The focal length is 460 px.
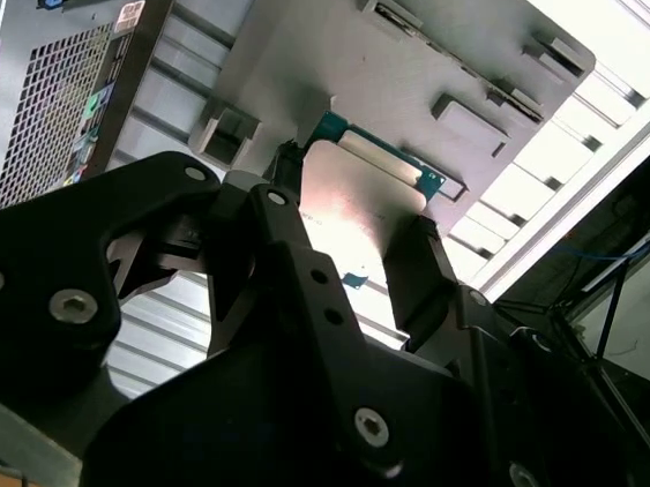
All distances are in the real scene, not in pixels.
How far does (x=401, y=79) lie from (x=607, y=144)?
0.172 m

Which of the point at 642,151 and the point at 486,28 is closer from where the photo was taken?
the point at 486,28

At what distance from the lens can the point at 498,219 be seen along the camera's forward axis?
1.264 ft

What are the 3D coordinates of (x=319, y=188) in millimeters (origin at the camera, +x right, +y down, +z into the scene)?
(-2, -18, 148)

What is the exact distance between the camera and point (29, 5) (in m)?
0.155

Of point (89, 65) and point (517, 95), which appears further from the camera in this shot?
point (517, 95)

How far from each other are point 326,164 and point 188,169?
53mm

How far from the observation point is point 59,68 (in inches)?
8.10

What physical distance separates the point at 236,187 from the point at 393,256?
6.3cm

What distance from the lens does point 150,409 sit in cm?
6.0

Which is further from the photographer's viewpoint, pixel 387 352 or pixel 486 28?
pixel 486 28

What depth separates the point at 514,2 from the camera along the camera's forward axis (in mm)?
289

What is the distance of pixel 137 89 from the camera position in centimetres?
30.8

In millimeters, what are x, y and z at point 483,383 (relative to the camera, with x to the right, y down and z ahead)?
(29, 26, 85)

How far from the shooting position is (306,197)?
147 mm

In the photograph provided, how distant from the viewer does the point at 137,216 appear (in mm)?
88

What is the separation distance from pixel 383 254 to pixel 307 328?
0.285 feet

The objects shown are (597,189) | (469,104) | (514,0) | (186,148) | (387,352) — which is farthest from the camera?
(597,189)

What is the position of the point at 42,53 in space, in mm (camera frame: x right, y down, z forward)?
(-117, -79, 183)

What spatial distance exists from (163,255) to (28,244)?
1.45 inches

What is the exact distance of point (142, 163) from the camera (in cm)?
10.2

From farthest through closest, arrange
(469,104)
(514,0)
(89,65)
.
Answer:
(469,104) > (514,0) > (89,65)
